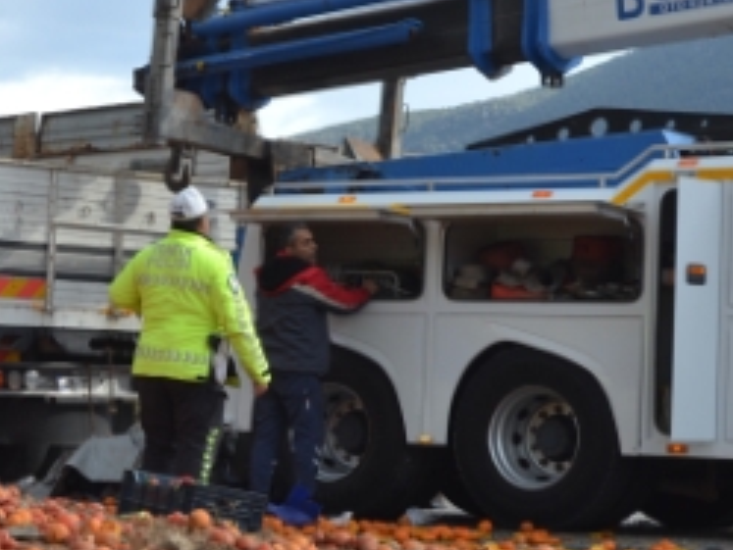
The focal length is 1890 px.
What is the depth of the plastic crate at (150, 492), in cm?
1017.2
